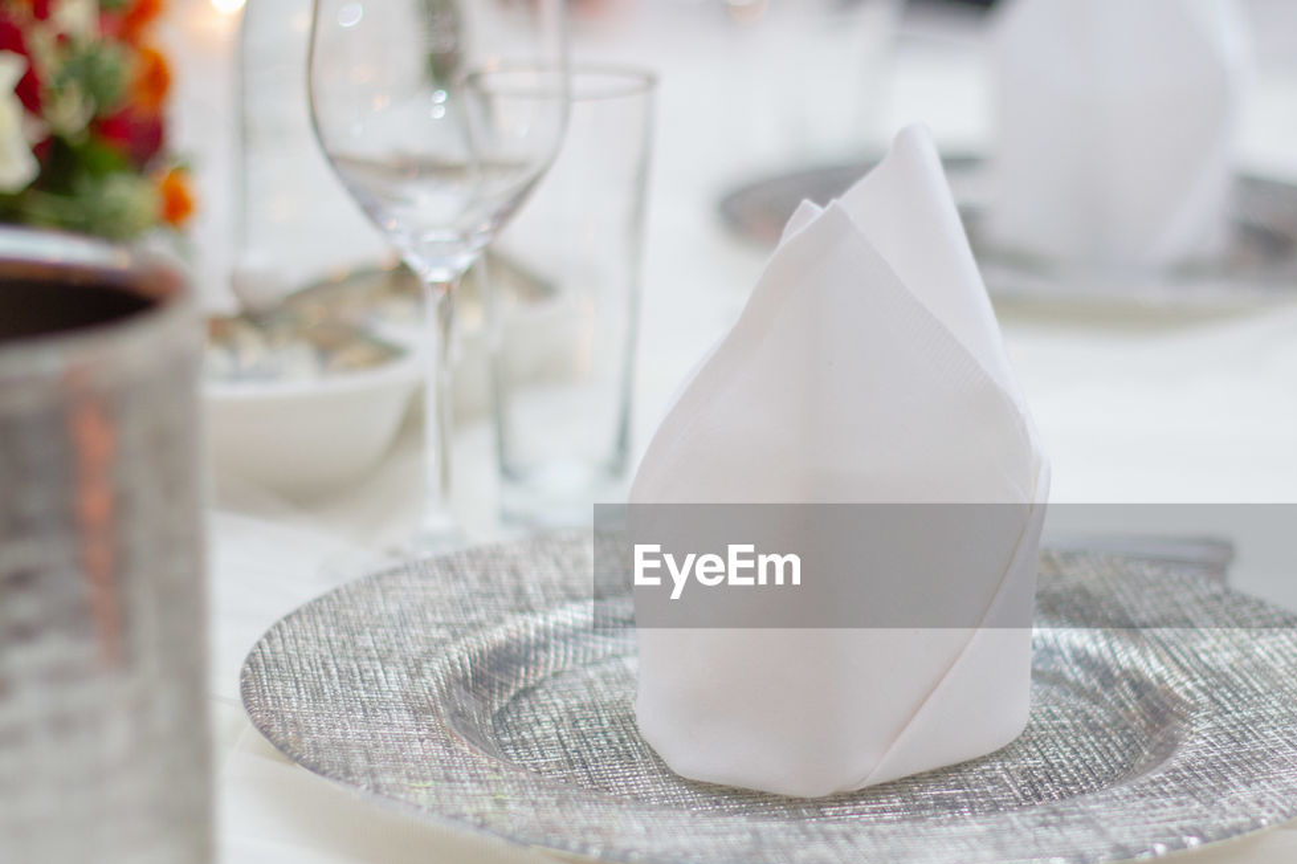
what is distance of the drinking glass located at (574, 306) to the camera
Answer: 102.3 cm.
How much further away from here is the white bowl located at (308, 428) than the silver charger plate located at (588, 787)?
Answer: 22.4 cm.
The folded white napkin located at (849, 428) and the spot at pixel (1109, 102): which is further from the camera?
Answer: The spot at pixel (1109, 102).
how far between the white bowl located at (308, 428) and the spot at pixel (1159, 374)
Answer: 41.7 cm.
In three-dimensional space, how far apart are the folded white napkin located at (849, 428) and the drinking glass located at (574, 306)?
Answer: 31.0 cm.
